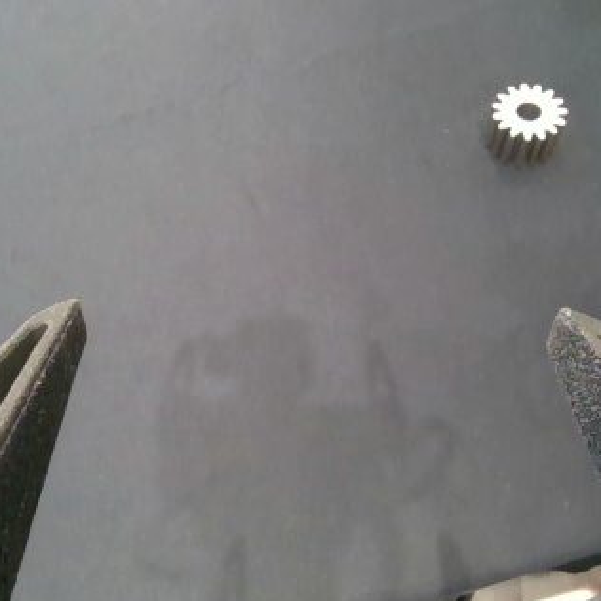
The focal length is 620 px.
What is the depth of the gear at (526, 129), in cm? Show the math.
Physical size ≈ 4.6 cm
Edge pixels: (522, 161), (532, 85)
Size in the image = √((532 − 522)² + (161 − 85)²) = 77 px
Depth = focal length × physical size ÷ size in the image = 620 × 4.6 ÷ 77 = 37.0 cm
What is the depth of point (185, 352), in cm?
35.4
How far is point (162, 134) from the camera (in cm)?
41.8
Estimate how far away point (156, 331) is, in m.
0.361
